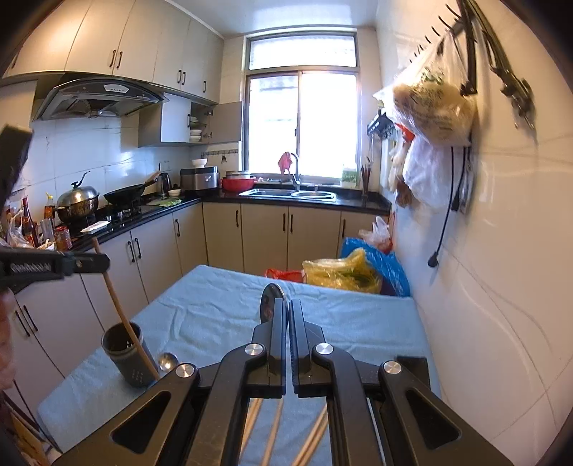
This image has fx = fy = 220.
Pick the farther one: point (120, 128) or point (251, 122). Answer: point (251, 122)
How much distance separates the camera from point (377, 192)? Write numbers in words. Answer: one hundred seventy-seven centimetres
whether point (389, 203) is farther from the viewer than point (291, 133)
(Y/N) Answer: N
How far would I have to move to get from point (291, 133) to point (389, 203) in a straight line? Write numbers in words. Answer: one hundred twenty centimetres
